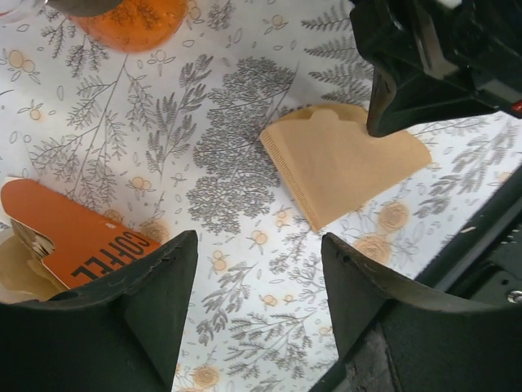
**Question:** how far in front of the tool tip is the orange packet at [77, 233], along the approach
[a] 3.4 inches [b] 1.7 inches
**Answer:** b

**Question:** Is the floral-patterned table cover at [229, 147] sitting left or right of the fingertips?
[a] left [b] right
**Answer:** a

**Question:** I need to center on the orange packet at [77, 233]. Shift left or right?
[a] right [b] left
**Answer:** b

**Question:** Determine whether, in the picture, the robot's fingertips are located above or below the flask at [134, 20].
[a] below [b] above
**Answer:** a

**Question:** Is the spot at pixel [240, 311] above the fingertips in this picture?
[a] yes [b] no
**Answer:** b

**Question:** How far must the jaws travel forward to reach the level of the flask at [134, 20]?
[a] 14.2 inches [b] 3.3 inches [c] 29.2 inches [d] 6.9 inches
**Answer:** d

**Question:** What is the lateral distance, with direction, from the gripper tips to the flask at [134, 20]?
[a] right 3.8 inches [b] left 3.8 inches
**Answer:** b

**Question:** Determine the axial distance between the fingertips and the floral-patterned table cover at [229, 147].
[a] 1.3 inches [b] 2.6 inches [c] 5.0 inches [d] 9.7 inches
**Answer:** c

